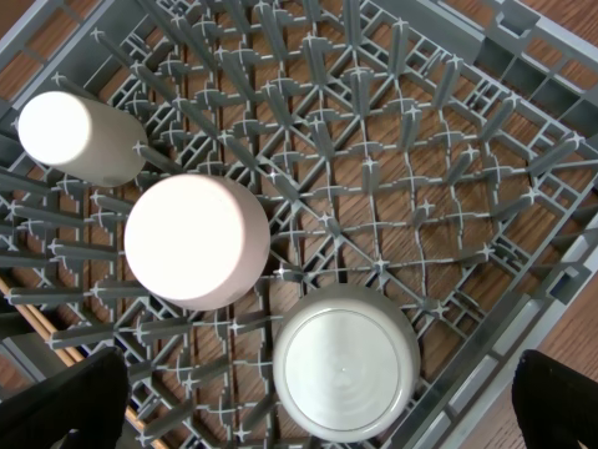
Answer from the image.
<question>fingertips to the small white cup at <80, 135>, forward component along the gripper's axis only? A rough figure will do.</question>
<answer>Approx. 0.23 m.</answer>
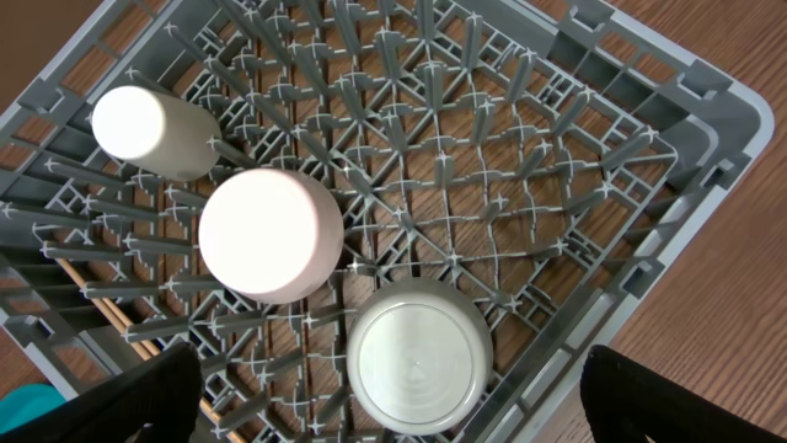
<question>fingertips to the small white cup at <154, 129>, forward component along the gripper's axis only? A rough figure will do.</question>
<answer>Approx. 0.23 m.</answer>
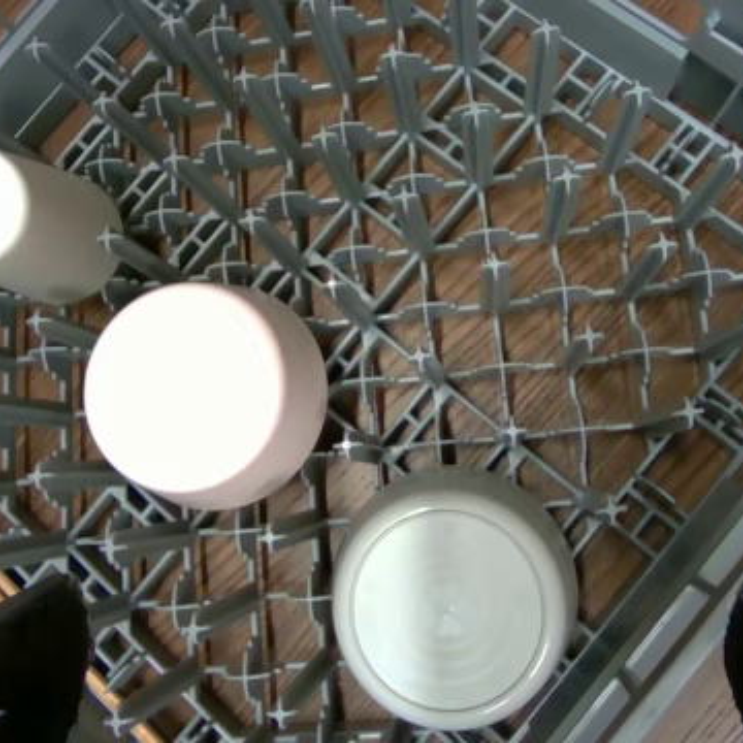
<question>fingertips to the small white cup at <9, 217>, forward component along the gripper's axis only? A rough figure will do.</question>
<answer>Approx. 0.23 m.</answer>
